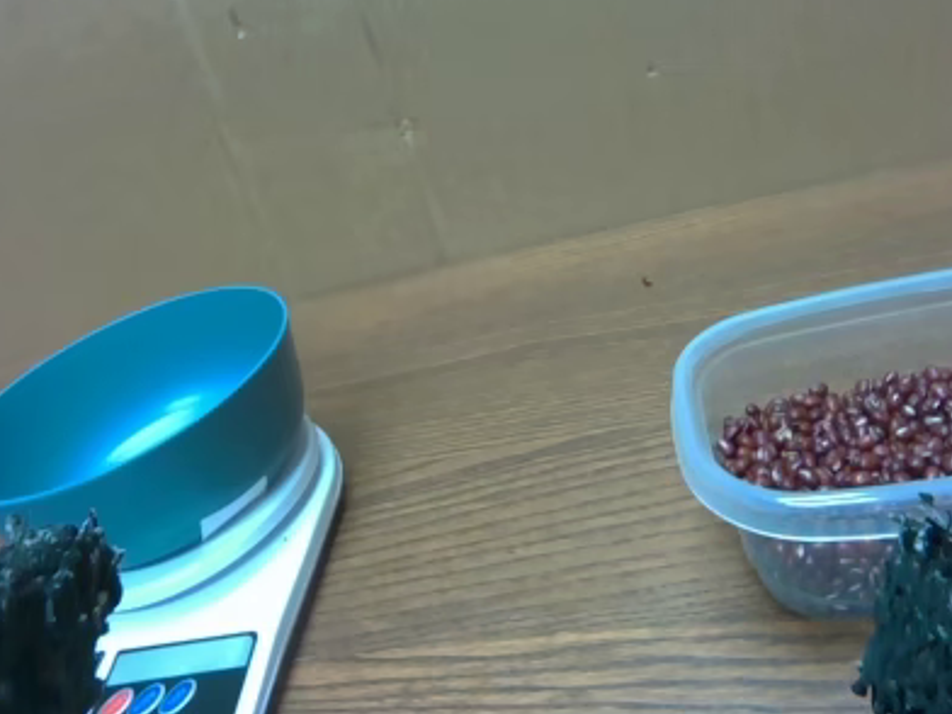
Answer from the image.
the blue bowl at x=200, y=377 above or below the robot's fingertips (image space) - above
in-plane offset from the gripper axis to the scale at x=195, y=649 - left: 12.9 cm, down: 20.4 cm
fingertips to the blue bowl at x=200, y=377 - 39.9 cm
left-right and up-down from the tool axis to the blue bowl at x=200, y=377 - left: 17.7 cm, down: 16.9 cm
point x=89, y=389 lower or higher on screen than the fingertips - higher
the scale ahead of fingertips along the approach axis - 15.9 cm
